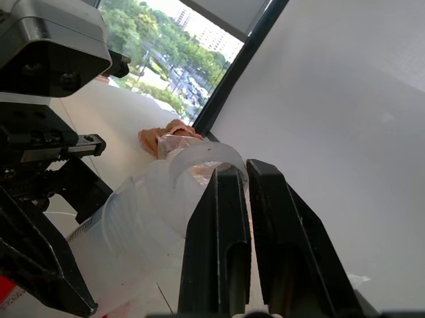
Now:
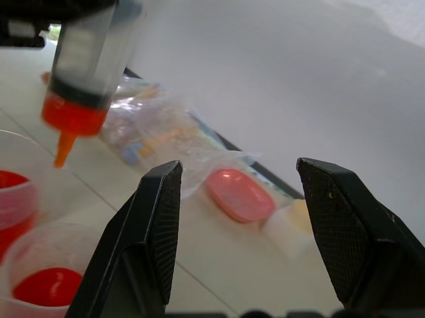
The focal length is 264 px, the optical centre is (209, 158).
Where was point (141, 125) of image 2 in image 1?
hidden
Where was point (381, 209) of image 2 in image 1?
on the gripper
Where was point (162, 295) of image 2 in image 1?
on the gripper
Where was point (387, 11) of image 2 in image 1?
out of view
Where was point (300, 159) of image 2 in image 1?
on the gripper
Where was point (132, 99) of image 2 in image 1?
hidden
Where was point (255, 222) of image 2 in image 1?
out of view
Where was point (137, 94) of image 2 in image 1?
hidden
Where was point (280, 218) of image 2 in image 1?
out of view
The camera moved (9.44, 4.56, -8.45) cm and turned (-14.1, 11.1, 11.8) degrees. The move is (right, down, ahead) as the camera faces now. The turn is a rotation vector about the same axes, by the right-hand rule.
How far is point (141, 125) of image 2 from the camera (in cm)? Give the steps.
Same point in image 1: hidden, so can't triangulate
Estimated depth ~ 52.7 cm
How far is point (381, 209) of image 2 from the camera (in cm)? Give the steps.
Same point in image 1: it moves with the camera, so can't triangulate
Estimated depth ~ 6.3 cm
